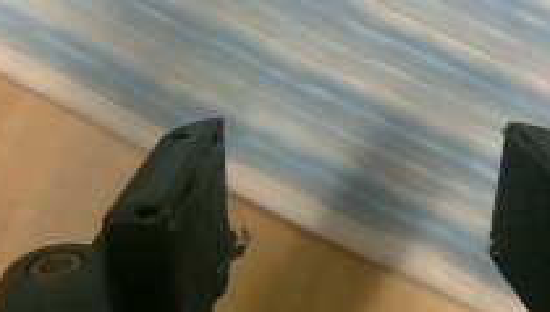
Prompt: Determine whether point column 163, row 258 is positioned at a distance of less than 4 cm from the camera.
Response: no

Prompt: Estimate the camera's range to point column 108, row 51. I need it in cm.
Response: approximately 15.0 cm

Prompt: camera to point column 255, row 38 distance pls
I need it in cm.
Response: approximately 14.5 cm

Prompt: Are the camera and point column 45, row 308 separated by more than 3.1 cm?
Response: yes

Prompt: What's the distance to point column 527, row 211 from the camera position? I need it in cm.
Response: approximately 8.8 cm

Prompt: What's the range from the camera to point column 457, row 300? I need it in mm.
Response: approximately 144 mm

